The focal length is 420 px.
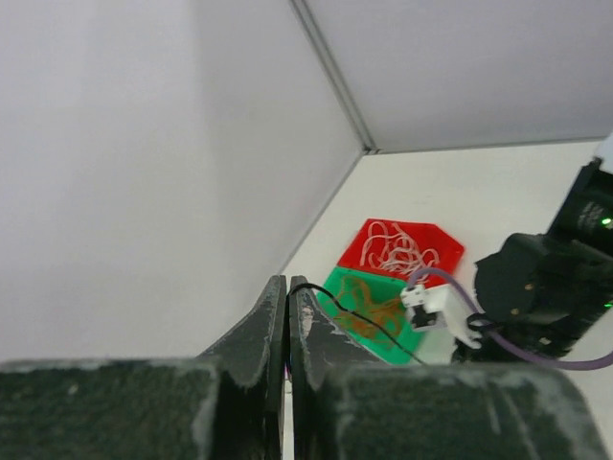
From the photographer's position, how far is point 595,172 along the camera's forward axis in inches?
13.59

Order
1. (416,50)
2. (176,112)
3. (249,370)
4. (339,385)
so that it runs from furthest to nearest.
(416,50) → (176,112) → (249,370) → (339,385)

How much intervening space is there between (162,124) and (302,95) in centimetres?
37.5

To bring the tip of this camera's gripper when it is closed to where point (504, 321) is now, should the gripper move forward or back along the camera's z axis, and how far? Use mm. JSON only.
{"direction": "forward", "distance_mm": 176}

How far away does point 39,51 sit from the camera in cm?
59.9

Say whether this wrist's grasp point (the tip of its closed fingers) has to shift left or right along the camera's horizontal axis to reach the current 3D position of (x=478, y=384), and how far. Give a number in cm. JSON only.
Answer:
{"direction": "right", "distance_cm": 2.0}

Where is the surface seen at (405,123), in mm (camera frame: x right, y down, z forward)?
(251, -272, 1062)

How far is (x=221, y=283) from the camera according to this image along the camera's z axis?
84.9 cm

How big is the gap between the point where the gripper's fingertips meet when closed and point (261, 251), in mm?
780

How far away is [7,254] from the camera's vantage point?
57.9 cm

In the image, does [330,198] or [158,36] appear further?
[330,198]

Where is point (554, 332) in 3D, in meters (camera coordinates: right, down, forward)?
(0.213, 0.088, 0.361)

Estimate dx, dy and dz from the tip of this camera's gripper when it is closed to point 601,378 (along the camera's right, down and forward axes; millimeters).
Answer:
(355, 157, 347)

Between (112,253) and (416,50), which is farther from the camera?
(416,50)

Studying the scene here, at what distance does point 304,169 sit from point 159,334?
0.499m

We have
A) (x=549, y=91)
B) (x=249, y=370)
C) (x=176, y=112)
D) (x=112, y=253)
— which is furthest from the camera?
(x=549, y=91)

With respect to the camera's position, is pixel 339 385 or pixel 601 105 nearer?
pixel 339 385

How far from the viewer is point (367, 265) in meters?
0.744

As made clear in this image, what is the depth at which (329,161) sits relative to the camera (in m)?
1.070

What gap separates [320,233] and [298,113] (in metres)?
0.288

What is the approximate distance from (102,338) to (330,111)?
73.9 centimetres

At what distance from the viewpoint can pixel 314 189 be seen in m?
1.035

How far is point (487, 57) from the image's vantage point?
83.7cm

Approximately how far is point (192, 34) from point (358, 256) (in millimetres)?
520

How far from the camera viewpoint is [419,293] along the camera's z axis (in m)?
0.434

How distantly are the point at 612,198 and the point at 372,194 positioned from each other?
2.119 feet

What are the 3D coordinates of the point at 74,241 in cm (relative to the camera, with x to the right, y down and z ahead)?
(-36.9, 1.9, 64.2)
